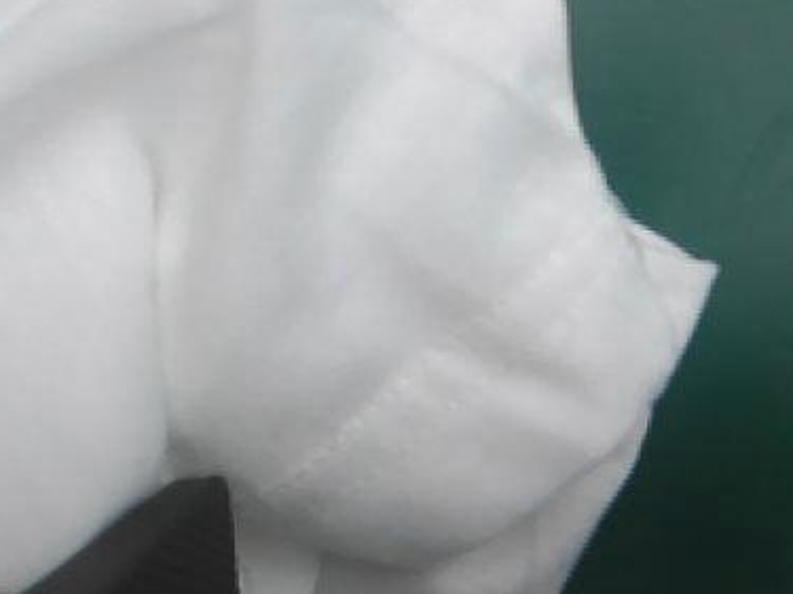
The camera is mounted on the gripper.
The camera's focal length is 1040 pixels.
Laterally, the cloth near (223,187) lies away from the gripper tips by 3.4 centimeters left.
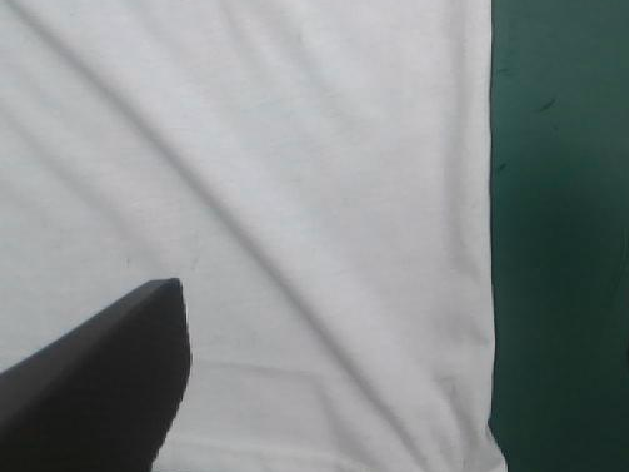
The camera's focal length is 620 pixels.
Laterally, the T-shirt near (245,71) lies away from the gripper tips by 7.1 centimeters left.
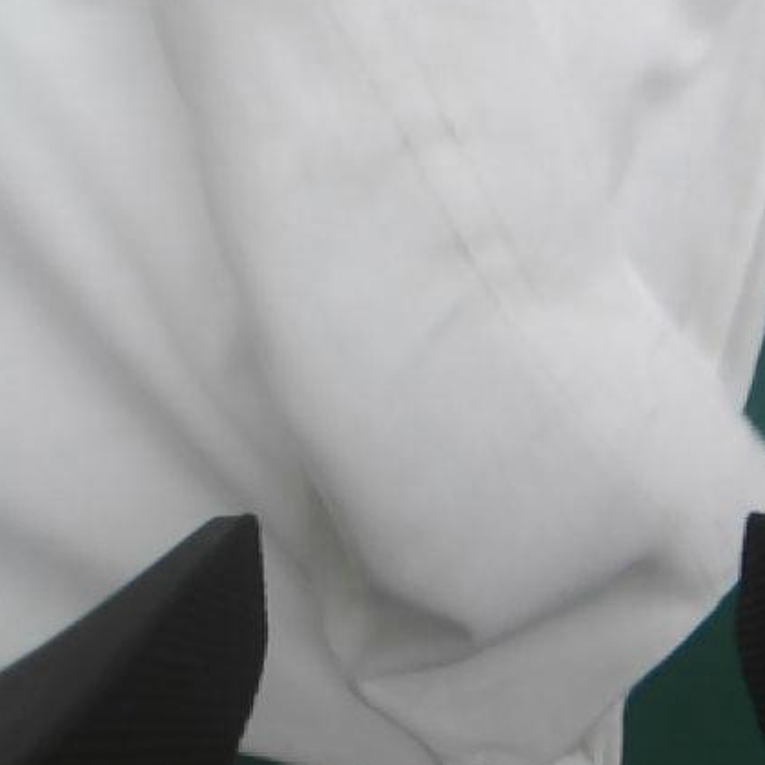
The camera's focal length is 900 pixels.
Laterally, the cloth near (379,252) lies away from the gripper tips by 1.5 centimeters left.
